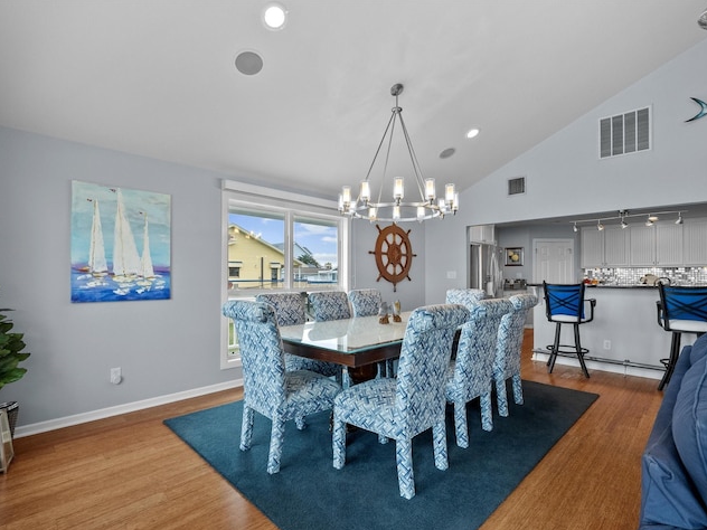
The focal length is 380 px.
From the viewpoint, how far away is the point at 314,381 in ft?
8.30

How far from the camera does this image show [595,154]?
185 inches

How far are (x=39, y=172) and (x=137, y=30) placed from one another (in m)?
1.44

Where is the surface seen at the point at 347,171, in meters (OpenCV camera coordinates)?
(-0.08, -1.13, 4.58)

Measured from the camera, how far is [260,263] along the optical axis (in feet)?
14.6

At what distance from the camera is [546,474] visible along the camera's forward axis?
2290mm

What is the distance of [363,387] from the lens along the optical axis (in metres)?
2.36

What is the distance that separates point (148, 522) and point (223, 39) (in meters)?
2.87

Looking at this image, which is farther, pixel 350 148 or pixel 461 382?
pixel 350 148

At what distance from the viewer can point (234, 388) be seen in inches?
159

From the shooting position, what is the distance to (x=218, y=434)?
284 cm

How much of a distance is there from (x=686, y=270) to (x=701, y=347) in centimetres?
593

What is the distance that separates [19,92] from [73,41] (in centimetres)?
61

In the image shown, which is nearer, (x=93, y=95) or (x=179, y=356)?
(x=93, y=95)

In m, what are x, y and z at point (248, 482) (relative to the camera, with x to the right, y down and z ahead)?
(-0.61, 1.27, 2.19)

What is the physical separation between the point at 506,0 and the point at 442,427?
3.07 metres

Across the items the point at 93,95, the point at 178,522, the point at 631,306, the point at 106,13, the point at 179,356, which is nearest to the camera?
the point at 178,522

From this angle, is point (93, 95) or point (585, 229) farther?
point (585, 229)

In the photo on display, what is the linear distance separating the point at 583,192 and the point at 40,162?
5.68 meters

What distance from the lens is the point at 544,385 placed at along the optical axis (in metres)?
4.05

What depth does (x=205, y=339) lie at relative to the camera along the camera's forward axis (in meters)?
3.86

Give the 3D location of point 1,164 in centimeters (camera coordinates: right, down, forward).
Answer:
(-258, -73, 277)

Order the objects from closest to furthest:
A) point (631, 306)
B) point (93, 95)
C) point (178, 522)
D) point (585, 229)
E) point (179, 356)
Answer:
1. point (178, 522)
2. point (93, 95)
3. point (179, 356)
4. point (631, 306)
5. point (585, 229)
